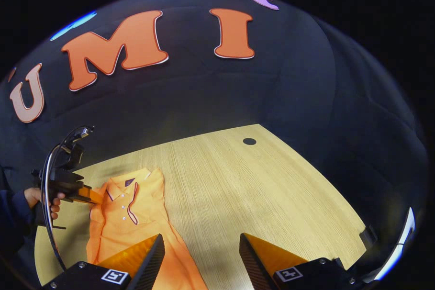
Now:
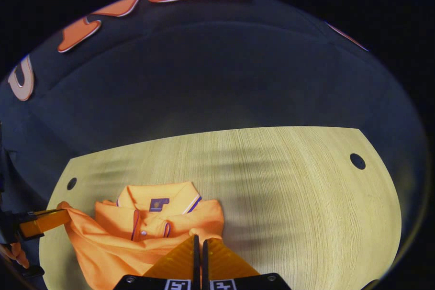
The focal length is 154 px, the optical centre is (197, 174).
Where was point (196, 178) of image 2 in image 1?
[149, 167]
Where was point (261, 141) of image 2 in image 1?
[183, 144]
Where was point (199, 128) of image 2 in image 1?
[148, 143]
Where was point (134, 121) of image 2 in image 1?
[110, 142]
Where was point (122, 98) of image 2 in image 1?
[105, 127]
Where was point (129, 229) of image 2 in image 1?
[115, 194]
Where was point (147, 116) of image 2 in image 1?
[119, 138]
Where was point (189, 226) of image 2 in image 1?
[147, 184]
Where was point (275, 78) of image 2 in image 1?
[183, 108]
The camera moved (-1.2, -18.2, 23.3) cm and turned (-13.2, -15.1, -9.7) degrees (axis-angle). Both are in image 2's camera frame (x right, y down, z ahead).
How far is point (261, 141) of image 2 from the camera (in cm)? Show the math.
Match in image 1: (183, 144)
Lens distortion: too large to triangulate
Depth by eye: about 32.9 cm
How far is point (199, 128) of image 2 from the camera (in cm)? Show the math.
Match in image 1: (148, 143)
Lens distortion: too large to triangulate
Depth by eye: about 37.0 cm
